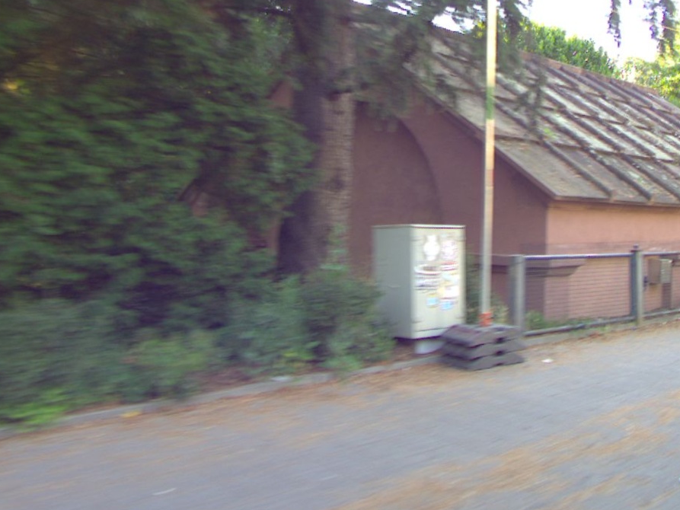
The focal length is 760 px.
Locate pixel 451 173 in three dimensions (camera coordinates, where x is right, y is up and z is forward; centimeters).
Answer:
(164, 116, 1109)

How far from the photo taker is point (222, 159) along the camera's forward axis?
6.62 metres

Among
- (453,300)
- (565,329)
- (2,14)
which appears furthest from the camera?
(565,329)

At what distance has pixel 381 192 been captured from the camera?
503 inches

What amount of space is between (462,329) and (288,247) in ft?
9.62

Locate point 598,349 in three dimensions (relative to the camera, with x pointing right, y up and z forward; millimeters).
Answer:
(2614, -911, 7666)

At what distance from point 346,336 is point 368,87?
212cm

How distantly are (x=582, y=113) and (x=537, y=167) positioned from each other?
492cm

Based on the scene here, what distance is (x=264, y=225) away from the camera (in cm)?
746

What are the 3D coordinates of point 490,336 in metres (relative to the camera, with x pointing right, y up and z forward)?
(1.33, -0.69, 6.73)

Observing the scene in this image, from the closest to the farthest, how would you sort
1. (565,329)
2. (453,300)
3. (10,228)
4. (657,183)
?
1. (10,228)
2. (453,300)
3. (565,329)
4. (657,183)

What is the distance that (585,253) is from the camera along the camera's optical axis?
10.3m

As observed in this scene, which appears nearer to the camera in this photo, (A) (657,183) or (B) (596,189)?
(B) (596,189)

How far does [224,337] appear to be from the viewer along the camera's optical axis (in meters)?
6.32

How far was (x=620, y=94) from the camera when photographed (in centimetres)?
1770

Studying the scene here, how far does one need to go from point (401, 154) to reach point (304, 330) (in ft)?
22.5

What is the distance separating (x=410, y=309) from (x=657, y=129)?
1148 centimetres

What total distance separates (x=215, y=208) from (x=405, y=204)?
583 cm

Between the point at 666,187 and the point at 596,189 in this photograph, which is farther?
the point at 666,187

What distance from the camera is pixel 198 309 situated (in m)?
6.42

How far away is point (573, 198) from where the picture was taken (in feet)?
33.4

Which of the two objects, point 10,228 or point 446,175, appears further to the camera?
point 446,175

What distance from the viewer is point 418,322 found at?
6.94 m
